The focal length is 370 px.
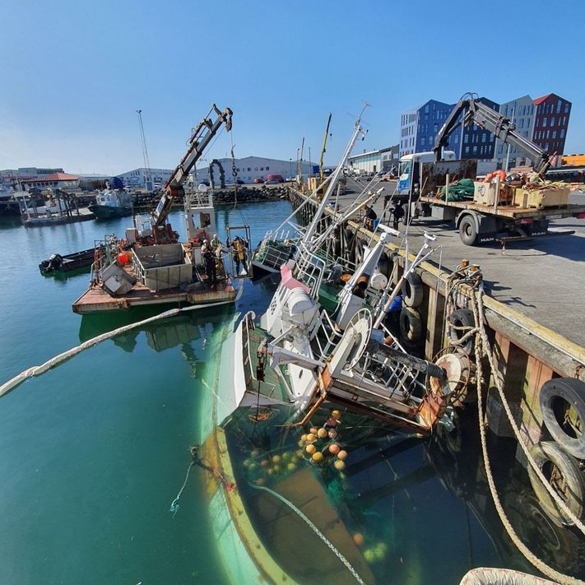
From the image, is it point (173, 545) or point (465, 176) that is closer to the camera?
point (173, 545)

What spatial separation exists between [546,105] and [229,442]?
77122 mm

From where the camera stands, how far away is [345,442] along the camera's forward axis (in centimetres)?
808

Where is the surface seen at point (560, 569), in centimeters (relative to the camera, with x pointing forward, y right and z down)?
(549, 402, 416)

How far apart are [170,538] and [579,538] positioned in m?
6.62

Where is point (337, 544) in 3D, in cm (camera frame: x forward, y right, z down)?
(595, 73, 409)

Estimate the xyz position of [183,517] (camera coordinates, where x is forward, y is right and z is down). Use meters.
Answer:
(6.51, -1.95, 3.99)

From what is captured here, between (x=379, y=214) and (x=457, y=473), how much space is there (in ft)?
53.5

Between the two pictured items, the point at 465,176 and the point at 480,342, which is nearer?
the point at 480,342

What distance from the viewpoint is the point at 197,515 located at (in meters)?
6.51

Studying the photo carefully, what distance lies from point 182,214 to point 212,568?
5790cm

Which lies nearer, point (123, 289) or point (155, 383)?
point (155, 383)

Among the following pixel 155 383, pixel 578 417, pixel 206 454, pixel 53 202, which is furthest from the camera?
pixel 53 202

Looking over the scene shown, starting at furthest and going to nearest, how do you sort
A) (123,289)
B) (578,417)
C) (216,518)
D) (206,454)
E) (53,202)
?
1. (53,202)
2. (123,289)
3. (206,454)
4. (216,518)
5. (578,417)

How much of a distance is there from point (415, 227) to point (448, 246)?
4230 millimetres

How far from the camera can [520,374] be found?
278 inches

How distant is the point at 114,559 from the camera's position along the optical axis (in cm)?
588

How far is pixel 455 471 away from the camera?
24.5ft

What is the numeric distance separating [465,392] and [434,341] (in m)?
2.36

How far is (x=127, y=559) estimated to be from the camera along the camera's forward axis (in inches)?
230

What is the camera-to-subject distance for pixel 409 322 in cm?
1135

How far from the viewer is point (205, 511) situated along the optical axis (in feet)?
21.6

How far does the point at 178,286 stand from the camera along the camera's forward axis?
51.9 ft
